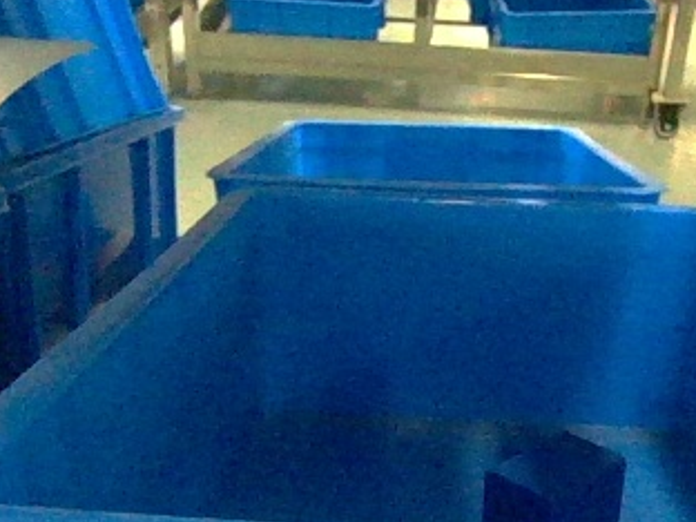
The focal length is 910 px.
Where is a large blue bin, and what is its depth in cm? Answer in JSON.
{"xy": [520, 161], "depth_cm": 98.9}
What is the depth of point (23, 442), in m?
0.237
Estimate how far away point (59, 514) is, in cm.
19.1
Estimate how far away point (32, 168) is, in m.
0.614
